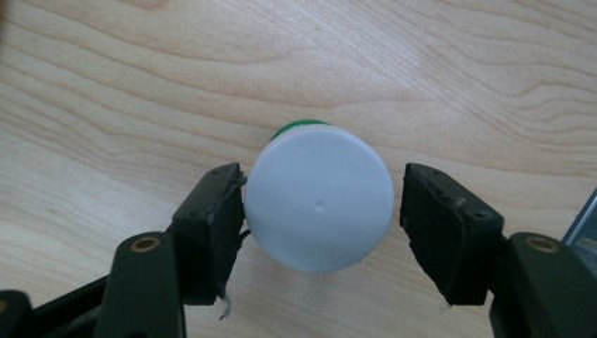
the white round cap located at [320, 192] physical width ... 4 cm.
